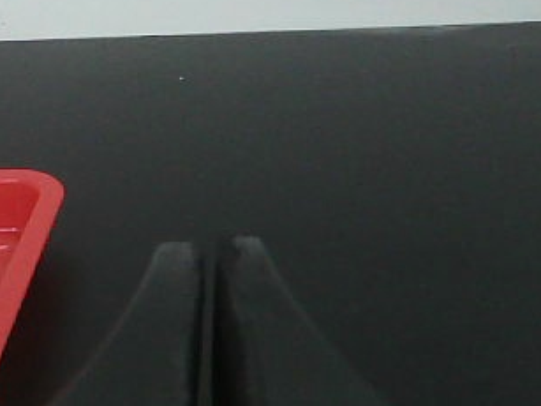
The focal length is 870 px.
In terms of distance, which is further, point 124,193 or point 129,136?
point 129,136

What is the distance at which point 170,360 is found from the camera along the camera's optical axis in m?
0.087

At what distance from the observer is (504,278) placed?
473 mm

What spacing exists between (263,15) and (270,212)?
378 millimetres

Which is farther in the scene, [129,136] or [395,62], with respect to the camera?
[395,62]

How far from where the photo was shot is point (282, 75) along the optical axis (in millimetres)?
752

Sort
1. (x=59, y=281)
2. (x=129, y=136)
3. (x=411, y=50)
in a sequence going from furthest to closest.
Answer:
1. (x=411, y=50)
2. (x=129, y=136)
3. (x=59, y=281)

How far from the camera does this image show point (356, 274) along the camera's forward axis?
0.477 m

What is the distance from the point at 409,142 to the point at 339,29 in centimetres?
28.0

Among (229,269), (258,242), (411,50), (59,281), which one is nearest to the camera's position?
(229,269)

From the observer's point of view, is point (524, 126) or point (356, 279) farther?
point (524, 126)

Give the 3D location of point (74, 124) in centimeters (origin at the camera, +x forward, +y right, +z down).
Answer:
(66.6, -15.2, -6.0)

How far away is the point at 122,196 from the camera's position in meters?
0.559

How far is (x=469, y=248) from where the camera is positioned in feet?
1.637

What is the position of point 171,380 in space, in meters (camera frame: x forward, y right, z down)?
(0.084, -0.009, 0.016)

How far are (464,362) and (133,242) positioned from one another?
19.7 centimetres

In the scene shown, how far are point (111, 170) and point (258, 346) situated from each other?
515 mm

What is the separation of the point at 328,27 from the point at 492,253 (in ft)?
1.407

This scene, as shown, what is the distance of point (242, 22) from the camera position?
864 millimetres

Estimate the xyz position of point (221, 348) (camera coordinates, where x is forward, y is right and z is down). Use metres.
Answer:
(0.110, -0.006, 0.018)

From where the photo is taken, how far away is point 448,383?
1.320 feet

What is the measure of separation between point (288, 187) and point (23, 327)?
0.198 m

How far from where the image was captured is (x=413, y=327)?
0.437m
